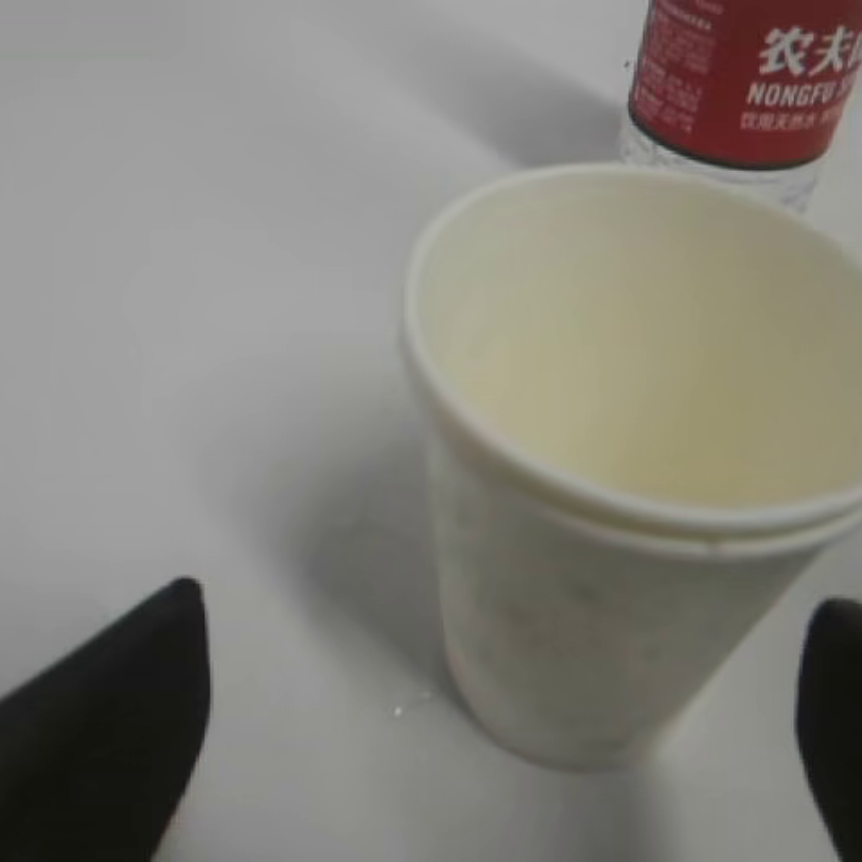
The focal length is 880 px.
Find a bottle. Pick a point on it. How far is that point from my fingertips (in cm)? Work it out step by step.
Where the fingertips would meet: at (514, 634), depth ≈ 12.0 cm
Bottle: at (742, 81), depth ≈ 24.4 cm
Forward = object depth - fingertip depth = 24.4 - 12.0 = 12.4 cm
Right of the fingertips ≈ 6.5 cm
Down from the fingertips ≈ -12.0 cm
Distance = sqrt(forward^2 + right^2 + down^2) = sqrt(12.4^2 + 6.5^2 + (-12.0)^2) = 18.4 cm
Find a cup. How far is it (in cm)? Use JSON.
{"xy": [643, 537], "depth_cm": 10.6}
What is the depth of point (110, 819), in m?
0.093
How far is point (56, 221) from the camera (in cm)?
26.5
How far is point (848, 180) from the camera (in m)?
0.333
